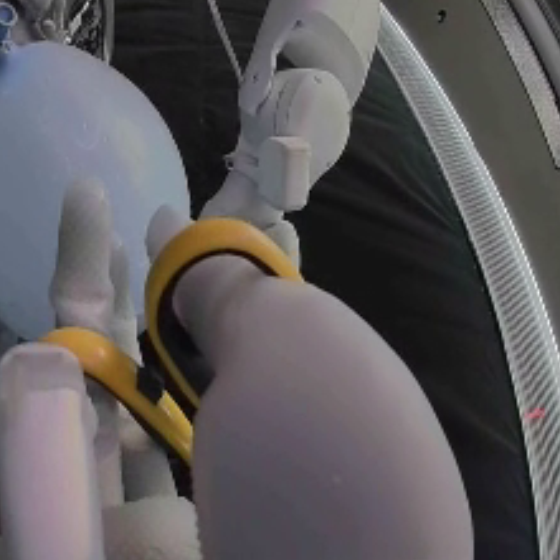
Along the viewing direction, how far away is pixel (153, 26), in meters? 1.398 meters.
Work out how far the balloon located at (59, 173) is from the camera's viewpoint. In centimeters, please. 15.1 centimeters.
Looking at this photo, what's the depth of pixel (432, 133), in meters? 1.837 meters.
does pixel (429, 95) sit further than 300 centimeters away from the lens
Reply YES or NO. NO.
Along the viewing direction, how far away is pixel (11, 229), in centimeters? 14.6 centimeters.
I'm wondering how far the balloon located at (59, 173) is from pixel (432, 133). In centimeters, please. 204.4 centimeters.
